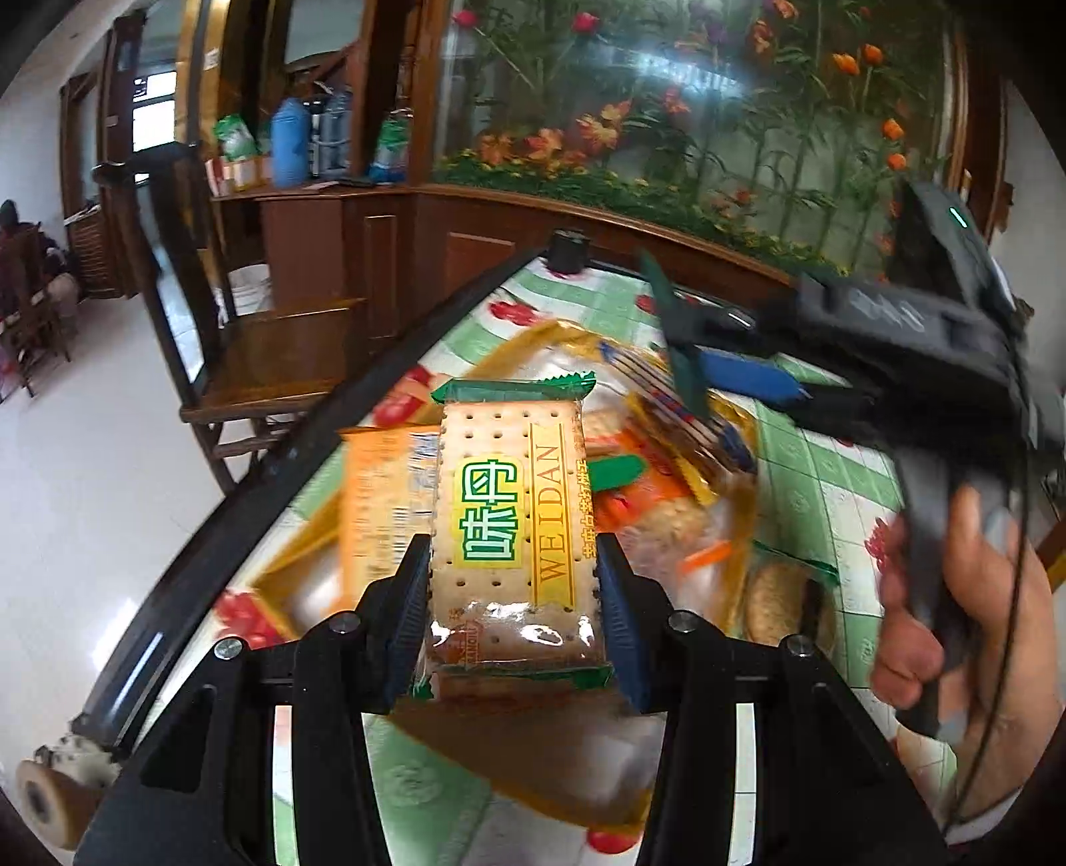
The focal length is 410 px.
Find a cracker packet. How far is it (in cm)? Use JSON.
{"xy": [512, 584], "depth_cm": 9.8}
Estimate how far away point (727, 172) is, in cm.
93.2
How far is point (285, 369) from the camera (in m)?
0.76
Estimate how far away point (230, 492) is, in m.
0.21
